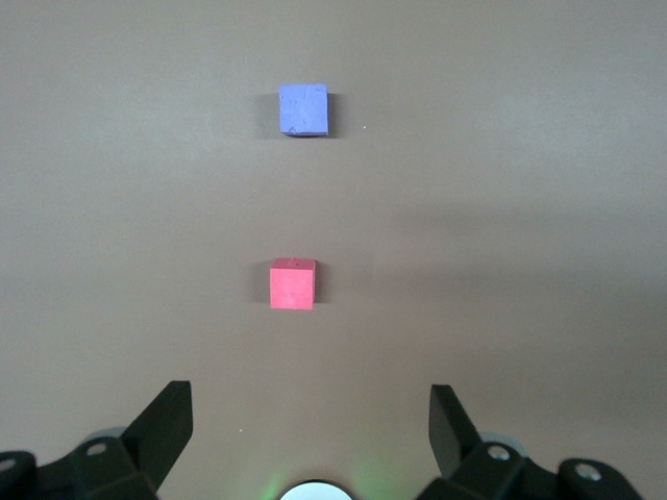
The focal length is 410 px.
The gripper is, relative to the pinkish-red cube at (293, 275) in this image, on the right.
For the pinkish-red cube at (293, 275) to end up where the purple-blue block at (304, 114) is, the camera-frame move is 0.8 inches right, 8.2 inches up and 1.8 inches back.
